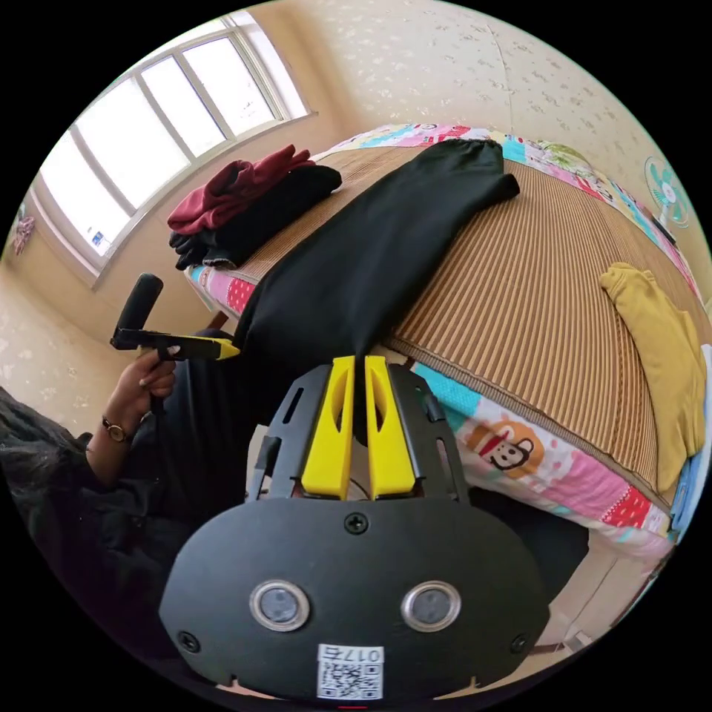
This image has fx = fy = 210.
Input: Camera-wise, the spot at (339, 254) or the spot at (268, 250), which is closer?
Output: the spot at (339, 254)
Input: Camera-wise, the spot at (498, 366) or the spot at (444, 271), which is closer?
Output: the spot at (498, 366)
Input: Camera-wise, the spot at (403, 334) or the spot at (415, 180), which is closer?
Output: the spot at (403, 334)
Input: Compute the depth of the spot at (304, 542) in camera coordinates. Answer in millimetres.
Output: 40 mm
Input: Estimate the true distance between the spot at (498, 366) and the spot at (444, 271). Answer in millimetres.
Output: 163 mm
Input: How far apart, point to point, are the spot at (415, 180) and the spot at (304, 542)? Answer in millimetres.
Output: 655 mm
